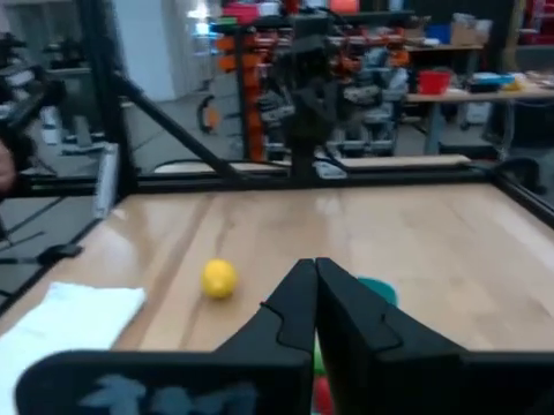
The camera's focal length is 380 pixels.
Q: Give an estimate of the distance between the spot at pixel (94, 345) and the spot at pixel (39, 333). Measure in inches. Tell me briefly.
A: Close to 2.6 inches.
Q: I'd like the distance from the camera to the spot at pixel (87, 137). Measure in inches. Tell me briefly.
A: Approximately 114.7 inches.
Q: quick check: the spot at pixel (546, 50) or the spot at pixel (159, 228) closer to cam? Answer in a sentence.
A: That's the spot at pixel (159, 228).
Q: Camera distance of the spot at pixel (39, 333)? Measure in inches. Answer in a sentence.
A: It's roughly 15.0 inches from the lens.
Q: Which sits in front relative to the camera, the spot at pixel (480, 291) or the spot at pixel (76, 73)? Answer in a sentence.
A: The spot at pixel (480, 291) is nearer.
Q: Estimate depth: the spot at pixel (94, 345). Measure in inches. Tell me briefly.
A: Close to 14.5 inches.
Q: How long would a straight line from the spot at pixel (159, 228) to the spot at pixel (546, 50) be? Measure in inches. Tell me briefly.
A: Roughly 112.0 inches.
